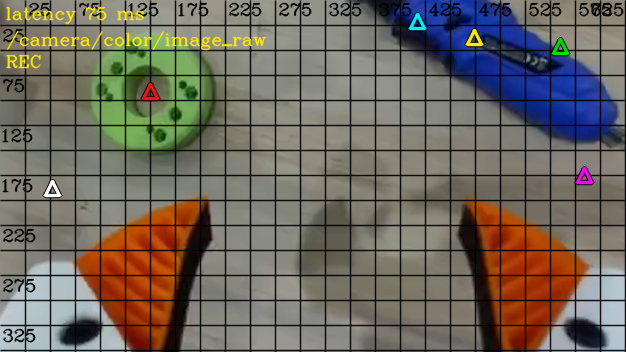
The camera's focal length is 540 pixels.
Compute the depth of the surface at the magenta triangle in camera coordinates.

14.0 inches.

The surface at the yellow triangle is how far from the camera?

13.0 inches.

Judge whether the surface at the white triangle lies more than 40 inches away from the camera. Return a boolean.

False

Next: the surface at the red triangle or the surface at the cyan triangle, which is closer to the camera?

The surface at the cyan triangle.

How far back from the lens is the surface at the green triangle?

14.2 inches.

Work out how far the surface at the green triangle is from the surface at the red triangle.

11.6 inches.

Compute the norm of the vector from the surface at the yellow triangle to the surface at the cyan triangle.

1.5 inches.

